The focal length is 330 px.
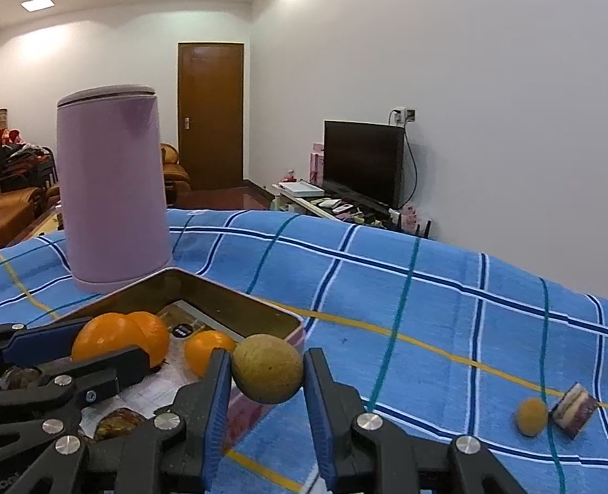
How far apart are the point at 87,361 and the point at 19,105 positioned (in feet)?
15.591

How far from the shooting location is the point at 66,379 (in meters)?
0.089

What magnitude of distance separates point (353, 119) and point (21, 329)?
2.267 metres

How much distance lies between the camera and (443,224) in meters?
1.553

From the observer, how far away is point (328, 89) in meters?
2.363

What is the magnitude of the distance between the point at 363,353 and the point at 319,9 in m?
2.869

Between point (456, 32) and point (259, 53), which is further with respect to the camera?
point (259, 53)

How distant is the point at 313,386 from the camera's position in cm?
9.5

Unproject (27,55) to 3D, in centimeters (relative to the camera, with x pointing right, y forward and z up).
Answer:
(-338.2, 258.6, 260.5)

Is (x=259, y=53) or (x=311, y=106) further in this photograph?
(x=259, y=53)

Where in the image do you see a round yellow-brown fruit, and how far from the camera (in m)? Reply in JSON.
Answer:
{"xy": [267, 369], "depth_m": 0.104}

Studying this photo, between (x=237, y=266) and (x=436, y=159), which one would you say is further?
(x=436, y=159)

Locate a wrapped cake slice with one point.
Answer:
[576,408]

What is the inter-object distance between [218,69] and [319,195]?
2810mm

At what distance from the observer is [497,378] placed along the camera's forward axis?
229 millimetres

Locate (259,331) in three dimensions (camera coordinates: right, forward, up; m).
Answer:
(-0.034, 0.257, -0.067)

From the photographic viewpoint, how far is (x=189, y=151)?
158.82 inches

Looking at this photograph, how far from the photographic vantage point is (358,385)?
0.745 ft

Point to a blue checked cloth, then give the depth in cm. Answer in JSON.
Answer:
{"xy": [423, 289], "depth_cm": 30.7}

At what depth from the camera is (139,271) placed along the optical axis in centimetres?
33.9

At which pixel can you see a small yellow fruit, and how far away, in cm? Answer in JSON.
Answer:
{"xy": [532, 416], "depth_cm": 17.4}
